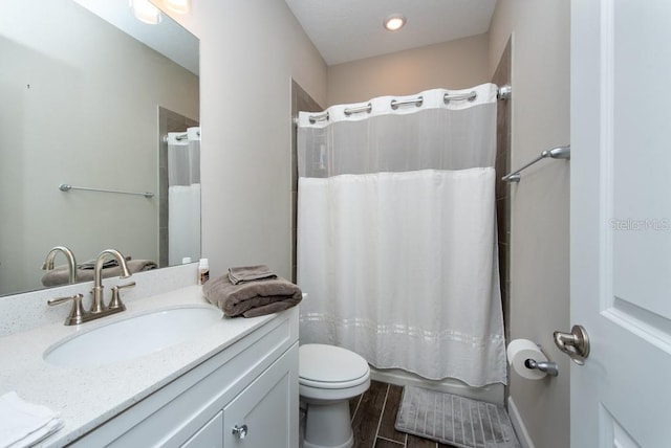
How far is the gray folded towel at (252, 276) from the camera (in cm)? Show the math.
Edges: (228, 278), (272, 270)
Real span ≈ 17.2 cm
Span in the image = √((272 - 228)² + (278 - 270)²) = 45 px
Focal length ≈ 270 px
Depth = focal length · real span / span in the image = 270 · 17.2 / 45 = 103.2 cm
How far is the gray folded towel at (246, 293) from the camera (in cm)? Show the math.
Edges: (203, 295), (302, 295)
Real span ≈ 32.9 cm
Span in the image = 302 - 203 = 99 px
Depth = focal length · real span / span in the image = 270 · 32.9 / 99 = 89.7 cm
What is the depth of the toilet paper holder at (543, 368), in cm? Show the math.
Edges: (524, 363), (558, 371)
Real span ≈ 13.6 cm
Span in the image = √((558 - 524)² + (371 - 363)²) = 35 px
Depth = focal length · real span / span in the image = 270 · 13.6 / 35 = 104.9 cm
